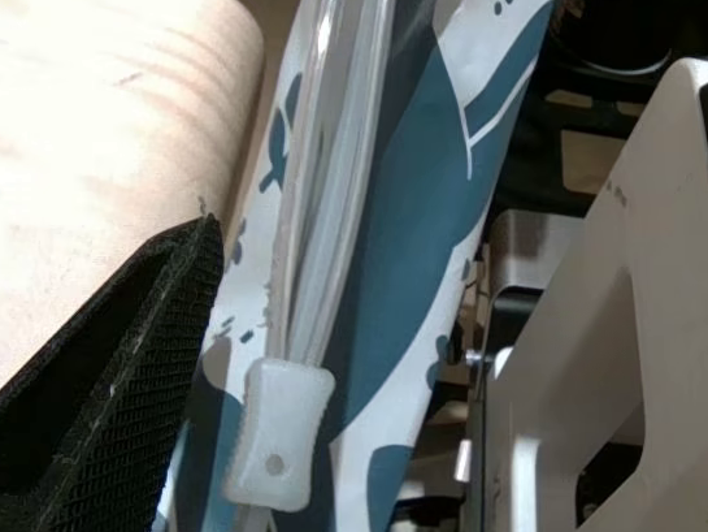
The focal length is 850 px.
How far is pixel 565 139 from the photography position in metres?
0.51

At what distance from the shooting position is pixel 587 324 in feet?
0.90

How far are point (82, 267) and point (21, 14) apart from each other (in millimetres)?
125

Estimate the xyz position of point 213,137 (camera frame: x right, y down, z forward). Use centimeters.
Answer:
(-5.7, -5.3, 36.0)

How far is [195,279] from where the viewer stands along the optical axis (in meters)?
0.11

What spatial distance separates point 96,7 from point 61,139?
73mm

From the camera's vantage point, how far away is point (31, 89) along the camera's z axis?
34.4 cm

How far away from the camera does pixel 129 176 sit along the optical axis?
33.1cm

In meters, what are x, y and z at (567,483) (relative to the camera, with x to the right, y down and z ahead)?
(0.096, 0.099, 0.372)

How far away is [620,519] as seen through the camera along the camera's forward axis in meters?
0.22

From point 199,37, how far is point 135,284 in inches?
11.54

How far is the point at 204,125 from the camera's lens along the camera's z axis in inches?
14.12

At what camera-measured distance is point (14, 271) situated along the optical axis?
0.986 feet

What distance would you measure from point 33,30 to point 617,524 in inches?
11.56

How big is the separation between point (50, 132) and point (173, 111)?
0.153 feet

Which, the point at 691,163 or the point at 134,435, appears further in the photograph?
the point at 691,163

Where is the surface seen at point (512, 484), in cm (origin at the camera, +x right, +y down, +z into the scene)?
(6.7, 9.2, 34.8)

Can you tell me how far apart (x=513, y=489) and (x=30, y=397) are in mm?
287

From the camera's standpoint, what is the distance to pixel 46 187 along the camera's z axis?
321 millimetres
